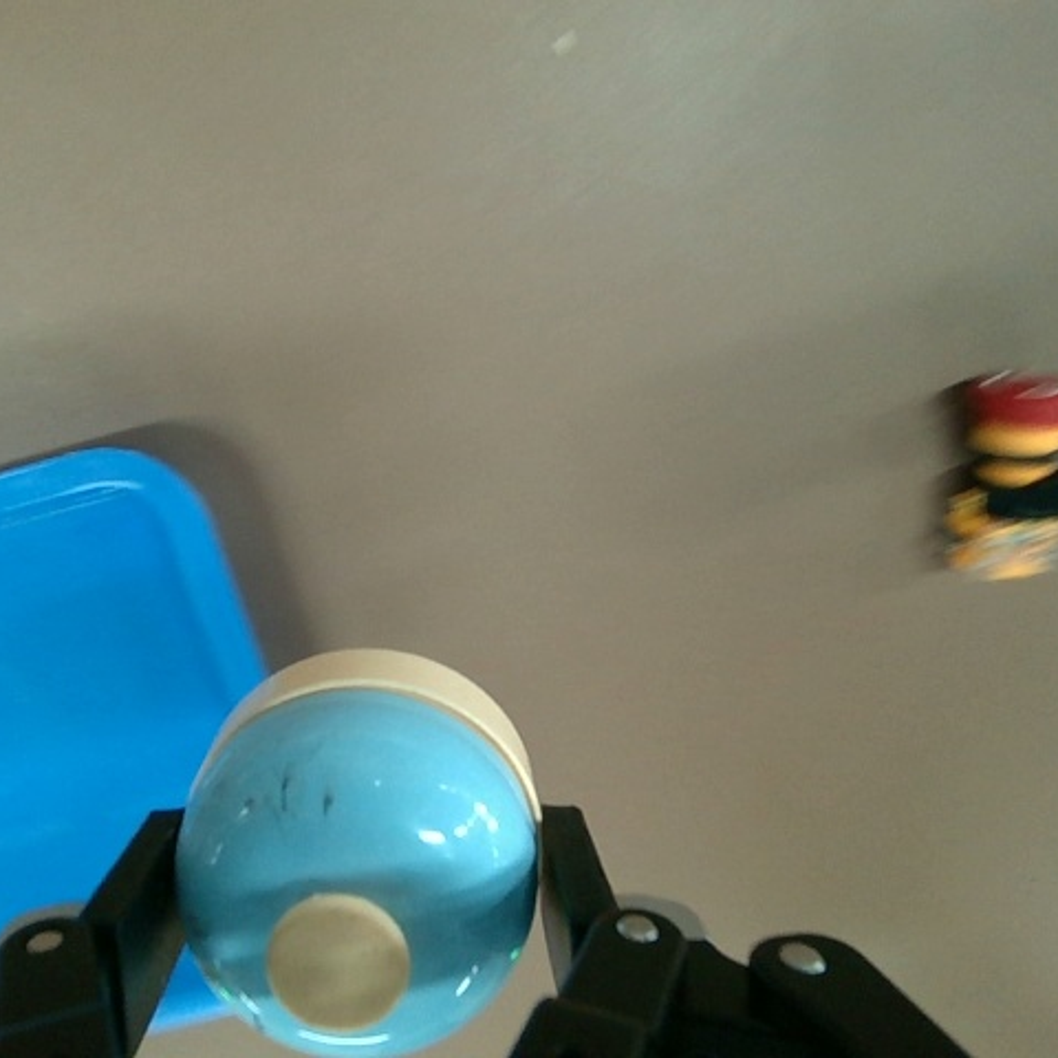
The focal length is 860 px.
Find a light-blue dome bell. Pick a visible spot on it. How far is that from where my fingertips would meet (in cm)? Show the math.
Where the fingertips would meet: at (363, 843), depth ≈ 16.4 cm
Light-blue dome bell: at (360, 847), depth ≈ 12.1 cm
Forward = object depth - fingertip depth = 12.1 - 16.4 = -4.3 cm
Right of the fingertips ≈ 0.2 cm
Down from the fingertips ≈ -1.5 cm
Distance = sqrt(forward^2 + right^2 + down^2) = sqrt((-4.3)^2 + 0.2^2 + (-1.5)^2) = 4.6 cm
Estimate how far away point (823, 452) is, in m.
0.347
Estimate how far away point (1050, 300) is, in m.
0.331
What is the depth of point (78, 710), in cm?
36.8
